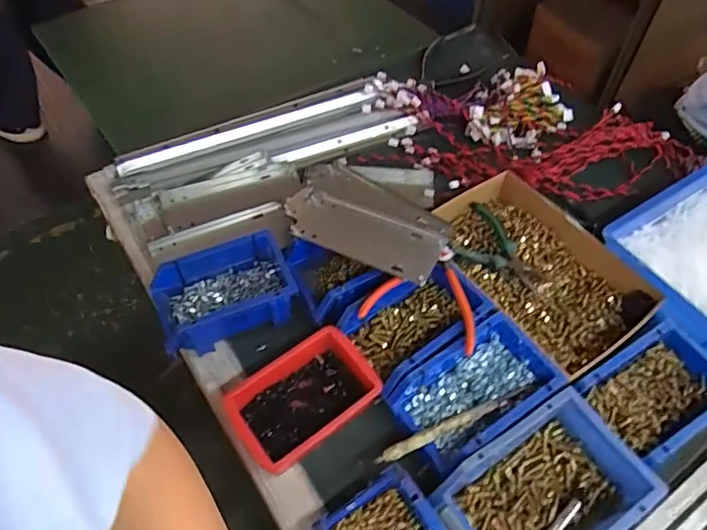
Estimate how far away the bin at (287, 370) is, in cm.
56.7
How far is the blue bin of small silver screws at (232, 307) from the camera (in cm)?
62.2
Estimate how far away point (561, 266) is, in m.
0.63
